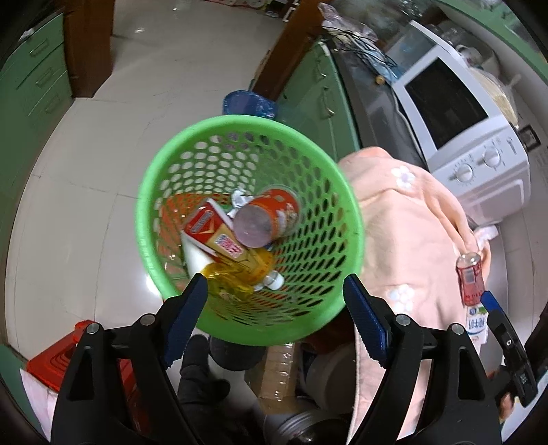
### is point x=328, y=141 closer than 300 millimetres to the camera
No.

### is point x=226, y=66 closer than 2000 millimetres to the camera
Yes.

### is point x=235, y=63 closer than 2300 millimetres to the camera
Yes.

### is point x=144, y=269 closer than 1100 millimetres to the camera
Yes.

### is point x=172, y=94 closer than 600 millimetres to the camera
No.

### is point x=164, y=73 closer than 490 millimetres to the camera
No.

